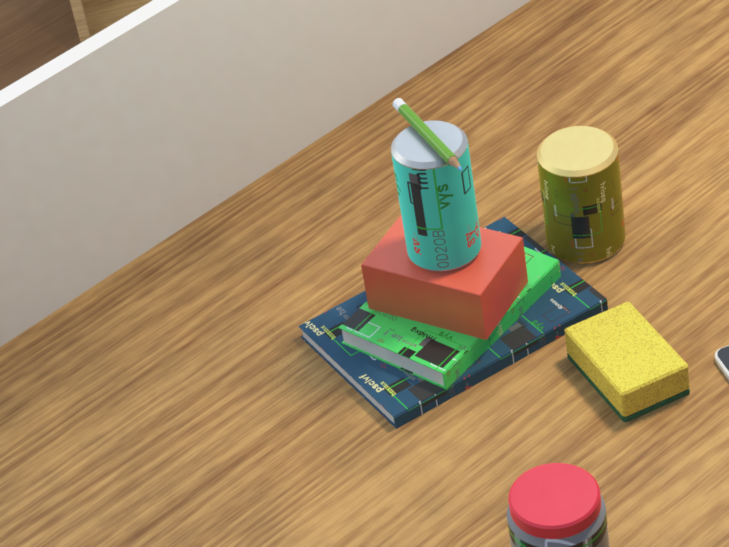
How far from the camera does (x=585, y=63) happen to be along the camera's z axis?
95.75 inches

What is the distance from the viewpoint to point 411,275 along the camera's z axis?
2.076m

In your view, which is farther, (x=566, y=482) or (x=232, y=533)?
(x=232, y=533)

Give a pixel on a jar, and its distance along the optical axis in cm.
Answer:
[557,508], 182.6 cm

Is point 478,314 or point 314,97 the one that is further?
point 314,97

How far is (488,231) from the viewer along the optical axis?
2.108 meters

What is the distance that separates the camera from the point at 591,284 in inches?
85.33

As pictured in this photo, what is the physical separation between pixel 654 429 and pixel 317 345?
32.5cm

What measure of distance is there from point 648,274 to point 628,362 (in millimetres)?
161

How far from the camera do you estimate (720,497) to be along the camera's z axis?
1.943 metres

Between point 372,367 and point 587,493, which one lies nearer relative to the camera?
point 587,493

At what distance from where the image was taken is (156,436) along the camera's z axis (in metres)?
2.091

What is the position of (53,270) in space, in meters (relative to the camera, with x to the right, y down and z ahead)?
(-0.292, -0.003, 2.219)

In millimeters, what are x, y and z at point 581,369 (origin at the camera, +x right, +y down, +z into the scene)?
(190, 84, 2071)

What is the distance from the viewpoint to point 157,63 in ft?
7.220

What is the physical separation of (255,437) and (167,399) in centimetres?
10.2

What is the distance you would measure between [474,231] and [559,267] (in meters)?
0.125

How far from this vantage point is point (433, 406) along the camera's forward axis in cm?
206.9
